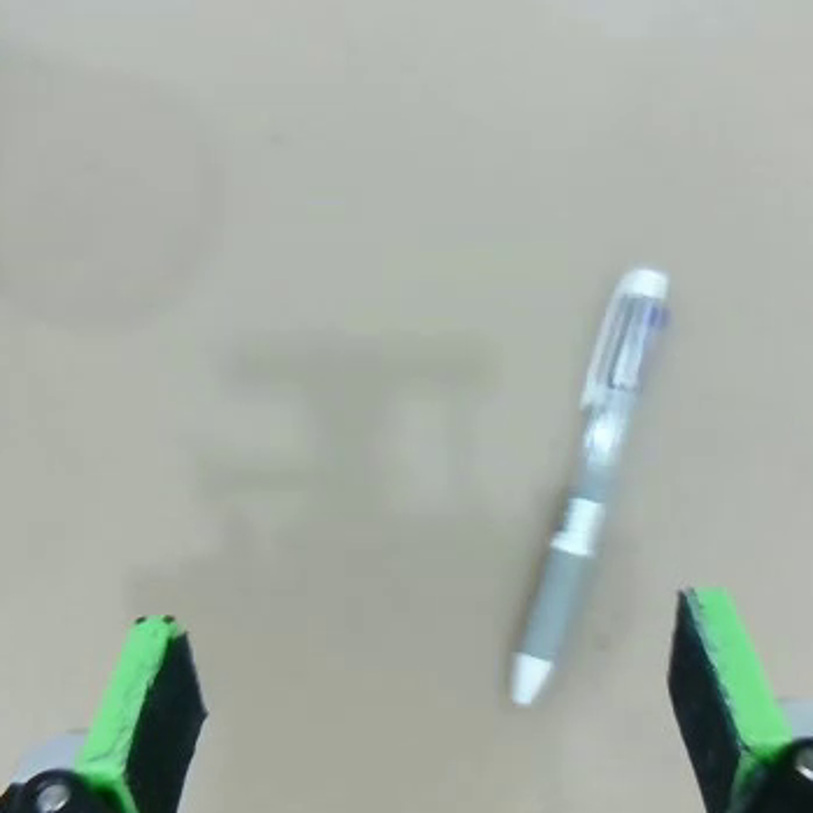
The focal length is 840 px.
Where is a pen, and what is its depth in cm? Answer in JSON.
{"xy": [639, 304], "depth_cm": 26.9}
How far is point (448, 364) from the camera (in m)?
0.262
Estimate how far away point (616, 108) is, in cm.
27.0
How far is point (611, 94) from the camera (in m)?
0.270
